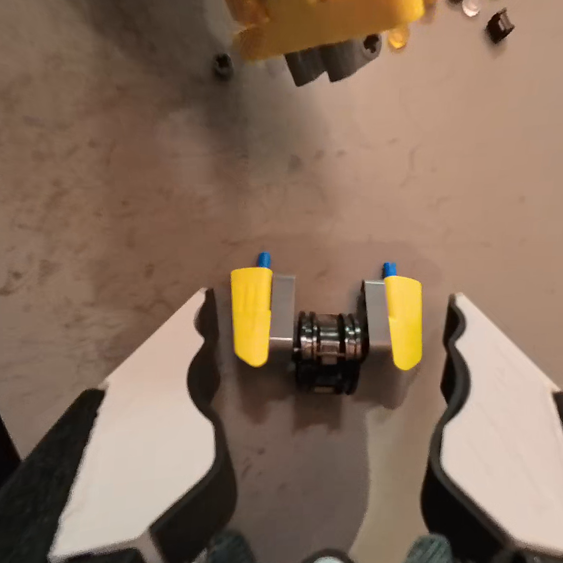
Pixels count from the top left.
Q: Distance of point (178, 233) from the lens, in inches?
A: 6.3 in.
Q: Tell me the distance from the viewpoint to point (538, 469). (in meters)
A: 0.062 m.
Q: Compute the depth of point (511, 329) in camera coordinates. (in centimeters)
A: 15.7 cm.
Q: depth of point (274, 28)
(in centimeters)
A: 11.2 cm.
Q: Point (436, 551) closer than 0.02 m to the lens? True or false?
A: False.
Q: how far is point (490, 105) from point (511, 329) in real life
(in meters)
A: 0.092 m.
